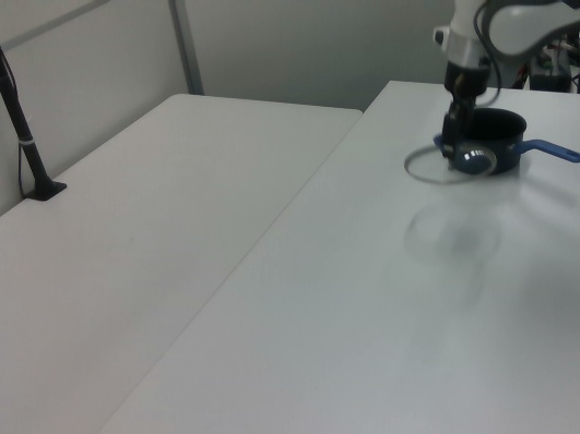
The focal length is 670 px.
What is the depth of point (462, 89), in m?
1.13
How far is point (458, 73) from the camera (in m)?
1.12
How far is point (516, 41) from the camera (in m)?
0.95
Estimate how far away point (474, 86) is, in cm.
112.5
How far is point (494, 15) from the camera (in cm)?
95.0
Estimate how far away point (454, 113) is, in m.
1.13
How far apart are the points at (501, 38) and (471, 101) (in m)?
0.23
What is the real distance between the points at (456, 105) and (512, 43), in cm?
20.9
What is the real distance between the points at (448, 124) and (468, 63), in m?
0.11
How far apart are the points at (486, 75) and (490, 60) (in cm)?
3.1
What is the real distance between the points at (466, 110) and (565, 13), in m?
0.28
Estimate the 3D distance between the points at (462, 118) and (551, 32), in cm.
26.7
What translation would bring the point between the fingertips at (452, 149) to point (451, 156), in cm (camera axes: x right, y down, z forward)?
-0.6, 1.7, -2.9
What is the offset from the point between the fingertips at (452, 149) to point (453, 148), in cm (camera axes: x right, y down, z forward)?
-0.4, 0.5, -3.9
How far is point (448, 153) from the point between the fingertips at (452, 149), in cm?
4.0
